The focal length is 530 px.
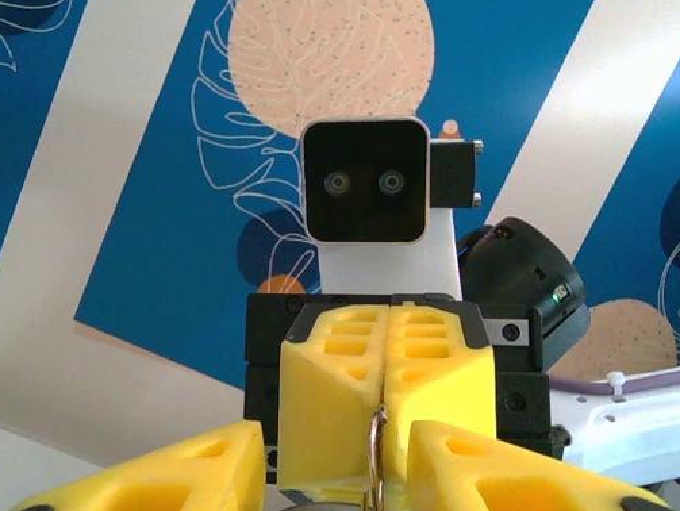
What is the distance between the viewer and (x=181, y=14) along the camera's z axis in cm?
59.5

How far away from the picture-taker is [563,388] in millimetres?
324

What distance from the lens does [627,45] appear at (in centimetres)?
62.2

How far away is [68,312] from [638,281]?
72.0cm

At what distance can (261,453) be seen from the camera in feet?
0.292

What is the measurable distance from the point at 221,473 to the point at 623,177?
694mm

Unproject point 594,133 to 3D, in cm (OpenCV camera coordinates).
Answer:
(30.5, -14.7, 64.0)

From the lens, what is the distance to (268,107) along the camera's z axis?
0.619m

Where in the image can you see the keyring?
[375, 485]

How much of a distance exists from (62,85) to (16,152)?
9.7cm

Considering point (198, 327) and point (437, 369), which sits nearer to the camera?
point (437, 369)

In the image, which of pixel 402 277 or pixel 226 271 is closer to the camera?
pixel 402 277

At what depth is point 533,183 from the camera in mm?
648

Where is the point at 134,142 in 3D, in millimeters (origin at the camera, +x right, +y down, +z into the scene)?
(-243, -134, 620)

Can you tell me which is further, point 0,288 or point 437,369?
point 0,288

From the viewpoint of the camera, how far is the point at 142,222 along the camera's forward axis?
63.8 cm

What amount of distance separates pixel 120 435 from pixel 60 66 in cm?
46.4

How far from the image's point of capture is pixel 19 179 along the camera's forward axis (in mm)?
622
